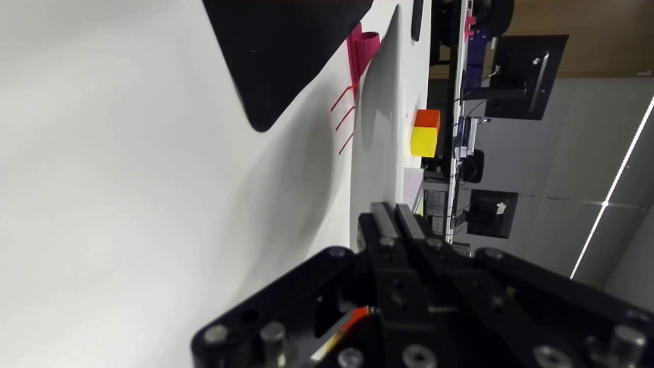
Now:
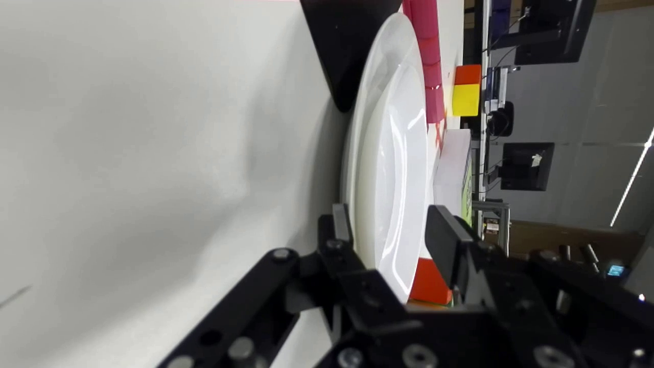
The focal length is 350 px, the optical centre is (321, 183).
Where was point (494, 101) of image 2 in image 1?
[463, 148]
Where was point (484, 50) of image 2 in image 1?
[456, 100]
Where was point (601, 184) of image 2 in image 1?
[562, 237]
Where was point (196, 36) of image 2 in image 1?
[67, 33]
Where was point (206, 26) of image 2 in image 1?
[81, 26]
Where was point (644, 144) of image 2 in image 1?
[602, 203]
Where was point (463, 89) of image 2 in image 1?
[422, 131]
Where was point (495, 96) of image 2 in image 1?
[465, 143]
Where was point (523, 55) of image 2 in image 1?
[493, 108]
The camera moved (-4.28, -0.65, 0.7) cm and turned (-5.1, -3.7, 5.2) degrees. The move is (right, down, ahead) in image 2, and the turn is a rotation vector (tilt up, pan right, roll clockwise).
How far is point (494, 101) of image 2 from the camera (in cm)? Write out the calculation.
In image 1: (463, 148)
Lens distortion: small
Without the rotation = (463, 148) rotated by (5.1, 3.7, -5.2) degrees = (487, 100)
Parallax in x = 487 - 494 = -7 px, too small to triangulate
Estimated depth: about 262.8 cm
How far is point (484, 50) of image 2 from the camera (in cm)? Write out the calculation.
In image 1: (456, 100)
Lens distortion: small
Without the rotation = (456, 100) rotated by (5.1, 3.7, -5.2) degrees = (477, 50)
Parallax in x = 477 - 484 = -7 px, too small to triangulate
Estimated depth: about 235.9 cm
